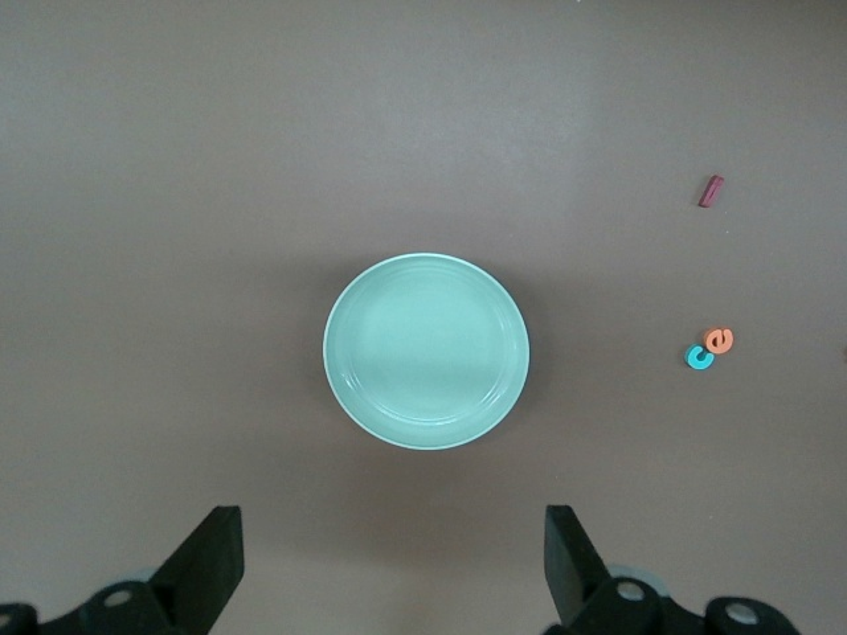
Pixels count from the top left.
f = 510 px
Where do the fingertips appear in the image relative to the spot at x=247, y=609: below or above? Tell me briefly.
In the image, the fingertips are above the spot at x=247, y=609.
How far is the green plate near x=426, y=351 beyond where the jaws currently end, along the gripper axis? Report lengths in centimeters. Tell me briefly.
Looks like 35.0 cm.
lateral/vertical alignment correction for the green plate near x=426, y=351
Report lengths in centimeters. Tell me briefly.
0.9 cm to the right and 0.4 cm up, roughly.
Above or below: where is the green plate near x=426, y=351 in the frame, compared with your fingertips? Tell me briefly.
The green plate near x=426, y=351 appears above the fingertips in the frame.
